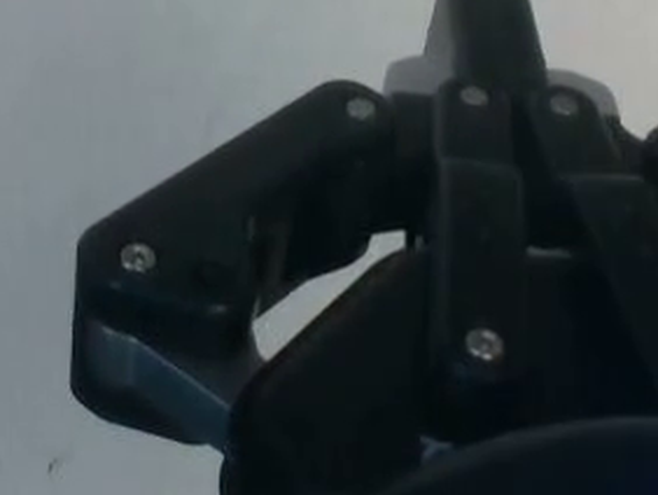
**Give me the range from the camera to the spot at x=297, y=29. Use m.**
0.492 m

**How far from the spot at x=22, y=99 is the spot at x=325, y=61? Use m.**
0.110 m

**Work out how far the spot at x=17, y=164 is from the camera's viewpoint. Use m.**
0.521 m

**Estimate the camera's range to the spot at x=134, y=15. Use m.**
0.489 m

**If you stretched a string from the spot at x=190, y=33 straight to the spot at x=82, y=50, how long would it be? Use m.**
0.039 m

